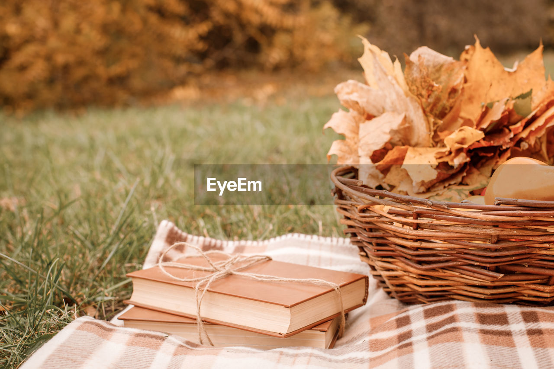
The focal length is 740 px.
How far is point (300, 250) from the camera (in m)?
0.904
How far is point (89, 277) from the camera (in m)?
0.903
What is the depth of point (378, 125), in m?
0.792
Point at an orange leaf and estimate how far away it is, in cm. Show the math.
Location: (498, 78)
Edges: (464, 91), (543, 64)
Span in the image = √((543 - 464)² + (91 - 64)²) = 83 px
Physical span ≈ 9.2 cm
Depth = focal length · physical span / span in the image = 740 · 9.2 / 83 = 82.0 cm
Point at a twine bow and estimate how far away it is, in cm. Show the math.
Location: (229, 270)
Edges: (158, 265), (340, 295)
Span in the image = √((340 - 158)² + (295 - 265)²) = 184 px
Physical span ≈ 19.4 cm
Depth = focal length · physical span / span in the image = 740 · 19.4 / 184 = 78.0 cm
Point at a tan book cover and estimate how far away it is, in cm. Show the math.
Location: (253, 296)
Edges: (133, 292), (366, 299)
Span in the image = √((366 - 133)² + (299 - 292)²) = 233 px
Physical span ≈ 23.3 cm
Depth = focal length · physical span / span in the image = 740 · 23.3 / 233 = 74.0 cm
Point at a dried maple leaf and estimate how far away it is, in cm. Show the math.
Location: (395, 93)
Edges: (363, 39), (428, 145)
Span in the image = √((428 - 363)² + (145 - 39)²) = 124 px
Physical span ≈ 13.4 cm
Depth = focal length · physical span / span in the image = 740 · 13.4 / 124 = 80.0 cm
